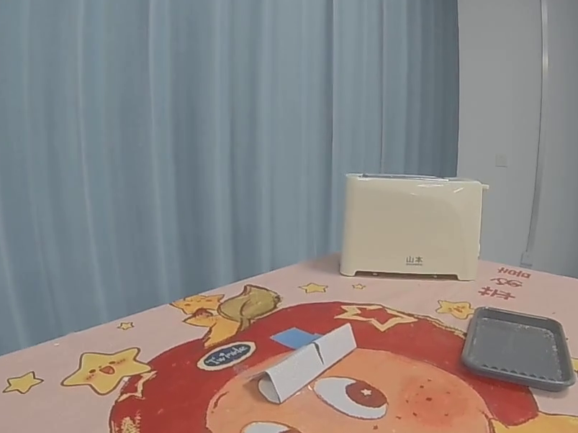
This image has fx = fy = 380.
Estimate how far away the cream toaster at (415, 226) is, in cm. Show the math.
True size ≈ 21.8 cm
Edges: (344, 224), (480, 229)
Size in pixels = √((480 - 344)² + (229 - 224)²) = 136 px
Depth = focal length × true size / size in pixels = 380 × 21.8 / 136 = 60.9 cm
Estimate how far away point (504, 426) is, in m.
0.248
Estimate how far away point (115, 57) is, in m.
0.775
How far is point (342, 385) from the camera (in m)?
0.309
